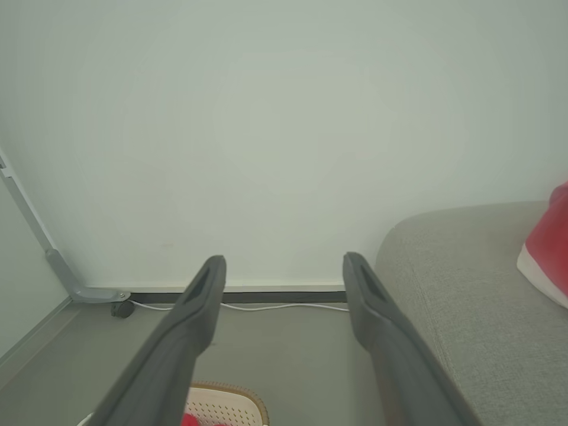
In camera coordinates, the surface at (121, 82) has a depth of 66.2 centimeters.
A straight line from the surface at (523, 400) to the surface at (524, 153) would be 56.4 centimeters long.
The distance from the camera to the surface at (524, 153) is 60.5 centimeters.
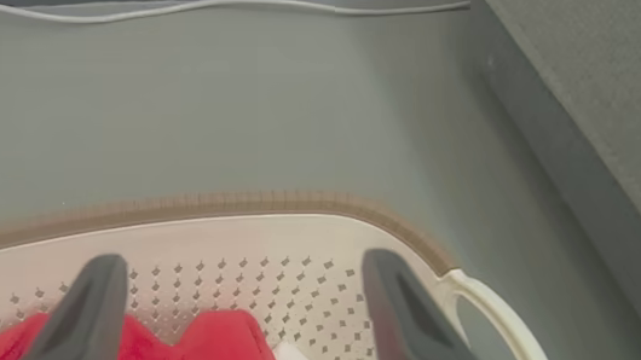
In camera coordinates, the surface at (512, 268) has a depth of 51.9 centimeters.
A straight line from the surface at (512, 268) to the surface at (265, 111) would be 26.3 centimeters long.
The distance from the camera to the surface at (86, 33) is 58.3 centimeters.
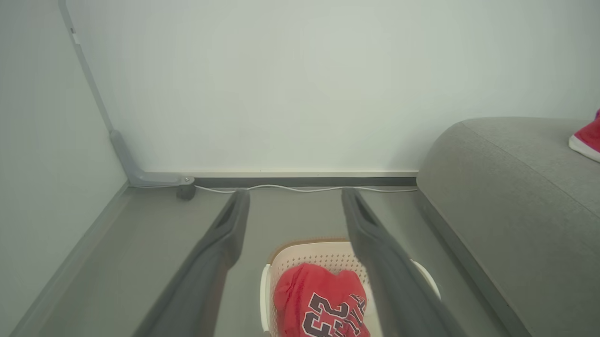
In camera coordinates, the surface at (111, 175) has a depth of 68.7 centimeters.
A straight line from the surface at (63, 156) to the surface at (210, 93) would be 38.6 centimeters long.
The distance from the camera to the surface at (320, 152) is 82.7 centimeters.
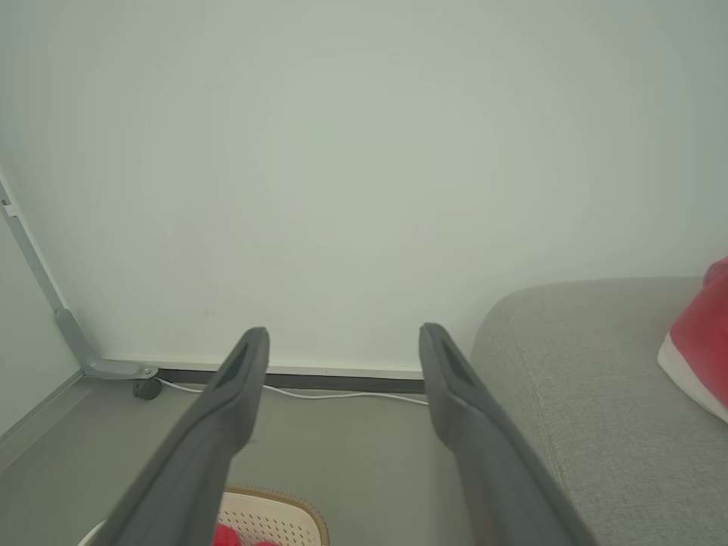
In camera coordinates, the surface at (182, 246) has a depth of 78.1 centimeters.
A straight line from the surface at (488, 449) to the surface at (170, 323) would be 95.5 centimeters long.
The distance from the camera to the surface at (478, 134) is 61.4 centimeters.
